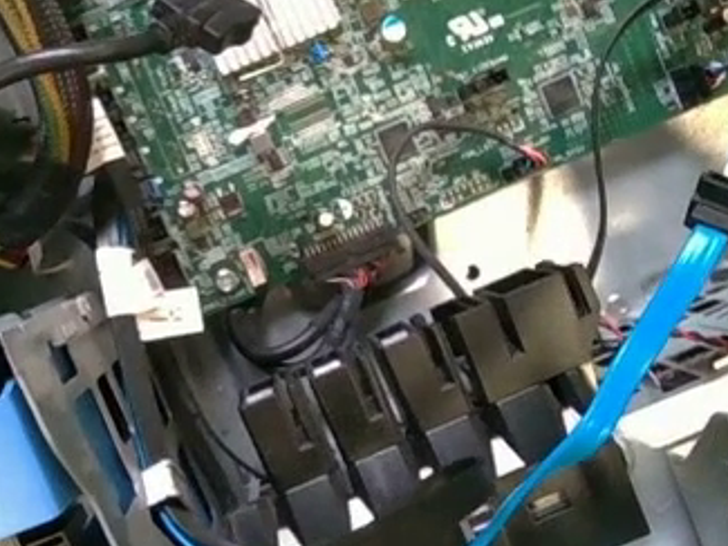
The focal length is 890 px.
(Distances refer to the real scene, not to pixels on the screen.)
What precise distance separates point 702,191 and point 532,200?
0.130 meters

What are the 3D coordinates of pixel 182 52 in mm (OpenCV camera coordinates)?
(-62, -75, 297)

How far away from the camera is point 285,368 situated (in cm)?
29.6

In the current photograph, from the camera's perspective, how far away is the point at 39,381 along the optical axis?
17.4cm

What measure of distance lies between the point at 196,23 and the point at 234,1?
0.064ft

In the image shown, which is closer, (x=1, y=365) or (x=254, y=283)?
(x=1, y=365)

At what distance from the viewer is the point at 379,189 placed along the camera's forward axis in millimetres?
308

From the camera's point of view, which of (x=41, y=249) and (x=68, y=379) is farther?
(x=41, y=249)

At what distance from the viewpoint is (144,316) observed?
9.63 inches

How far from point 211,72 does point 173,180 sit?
3.9 cm

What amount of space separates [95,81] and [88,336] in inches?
4.04

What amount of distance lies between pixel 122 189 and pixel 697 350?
17.4cm

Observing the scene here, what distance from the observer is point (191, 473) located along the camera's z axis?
9.79 inches

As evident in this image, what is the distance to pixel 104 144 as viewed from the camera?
9.74 inches

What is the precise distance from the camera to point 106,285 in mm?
240

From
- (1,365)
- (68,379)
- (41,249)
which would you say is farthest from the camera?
(41,249)

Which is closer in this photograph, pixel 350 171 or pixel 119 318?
pixel 119 318

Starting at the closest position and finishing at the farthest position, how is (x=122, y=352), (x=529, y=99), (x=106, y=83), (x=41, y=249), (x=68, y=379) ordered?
(x=68, y=379)
(x=122, y=352)
(x=41, y=249)
(x=106, y=83)
(x=529, y=99)

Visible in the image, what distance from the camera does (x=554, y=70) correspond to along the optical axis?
31.3 centimetres

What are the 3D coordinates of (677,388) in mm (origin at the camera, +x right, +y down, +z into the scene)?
(84, 31, 245)

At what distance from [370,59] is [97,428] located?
6.41 inches

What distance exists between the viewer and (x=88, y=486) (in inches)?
7.00

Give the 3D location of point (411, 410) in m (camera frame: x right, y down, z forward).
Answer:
(0.012, 0.037, 0.238)
